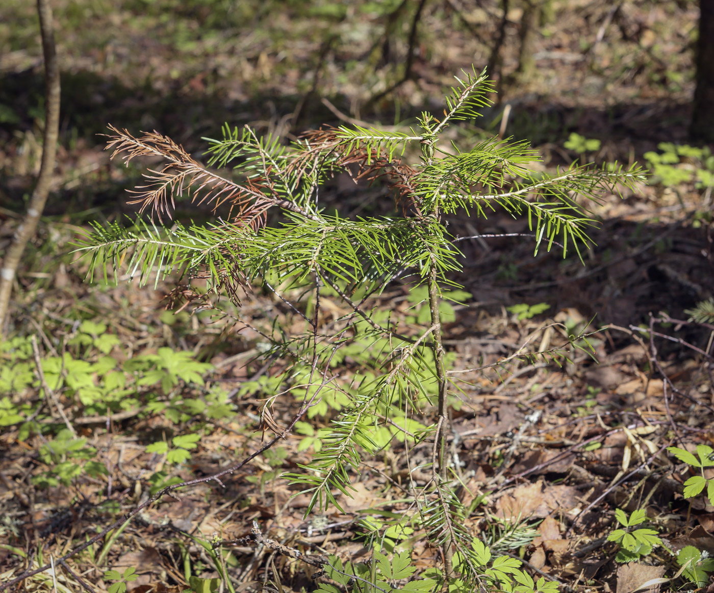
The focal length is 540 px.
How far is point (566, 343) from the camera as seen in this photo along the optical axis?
55.6 inches

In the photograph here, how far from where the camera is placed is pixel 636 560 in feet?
5.91

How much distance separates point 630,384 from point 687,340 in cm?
45

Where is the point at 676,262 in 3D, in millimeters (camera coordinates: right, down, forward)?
(1915, -202, 3219)

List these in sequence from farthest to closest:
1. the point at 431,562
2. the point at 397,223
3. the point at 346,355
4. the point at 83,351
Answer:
the point at 83,351
the point at 346,355
the point at 431,562
the point at 397,223

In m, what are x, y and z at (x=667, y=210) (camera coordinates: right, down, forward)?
(2.14, -0.59, 3.71)

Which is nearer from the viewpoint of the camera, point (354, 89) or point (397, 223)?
point (397, 223)

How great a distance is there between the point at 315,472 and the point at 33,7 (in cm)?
1074

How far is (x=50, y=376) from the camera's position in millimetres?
2965

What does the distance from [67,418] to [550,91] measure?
527 centimetres

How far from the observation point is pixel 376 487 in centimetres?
240

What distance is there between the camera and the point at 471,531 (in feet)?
6.86

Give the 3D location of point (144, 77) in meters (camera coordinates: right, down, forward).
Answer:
(-2.85, -2.94, 7.21)

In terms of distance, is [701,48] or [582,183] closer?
[582,183]

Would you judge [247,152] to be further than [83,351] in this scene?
No

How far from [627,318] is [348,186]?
2.54 meters

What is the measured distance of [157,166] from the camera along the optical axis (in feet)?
18.2

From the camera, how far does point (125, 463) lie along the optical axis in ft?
8.88

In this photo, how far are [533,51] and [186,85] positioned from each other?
4.23 m

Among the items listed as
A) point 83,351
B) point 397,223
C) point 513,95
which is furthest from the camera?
point 513,95

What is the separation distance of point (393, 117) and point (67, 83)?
4.25 metres

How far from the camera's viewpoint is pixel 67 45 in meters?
7.88

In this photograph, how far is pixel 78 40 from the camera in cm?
801
